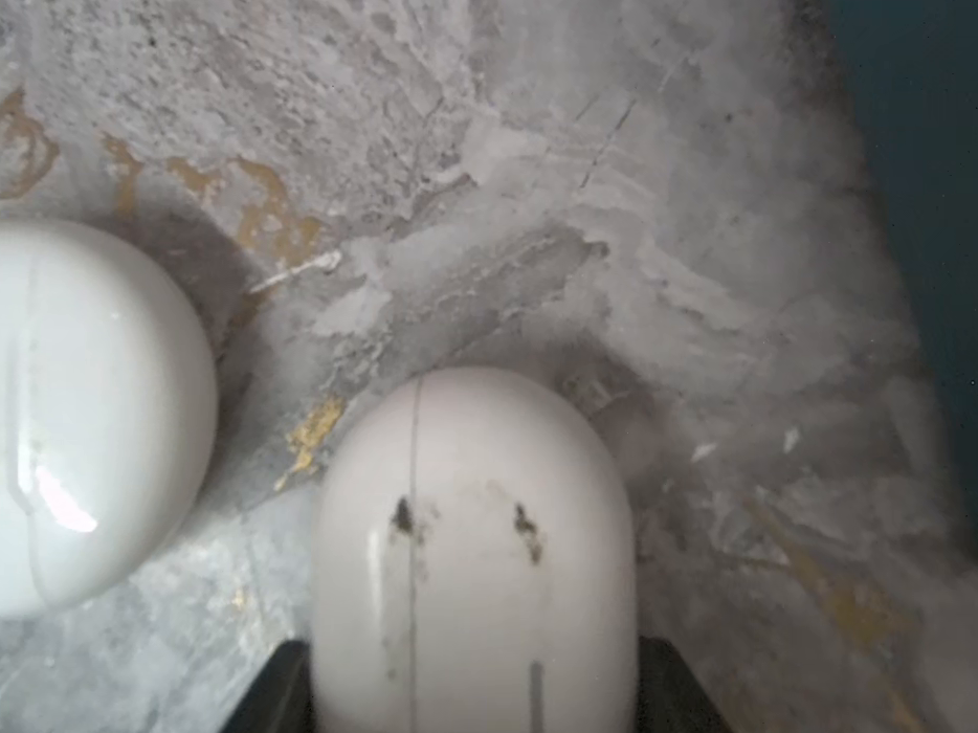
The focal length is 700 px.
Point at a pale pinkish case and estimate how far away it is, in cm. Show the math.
Position in the image: (471, 582)
Opposite edges: (311, 640), (638, 640)
Size in the image = 638 - 311 = 327 px
Actual size ≈ 3.7 cm
Depth = focal length * actual size / size in the image = 700 * 3.7 / 327 = 7.9 cm
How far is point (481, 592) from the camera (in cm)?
7.5
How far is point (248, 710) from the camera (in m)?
0.08
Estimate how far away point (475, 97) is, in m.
0.11
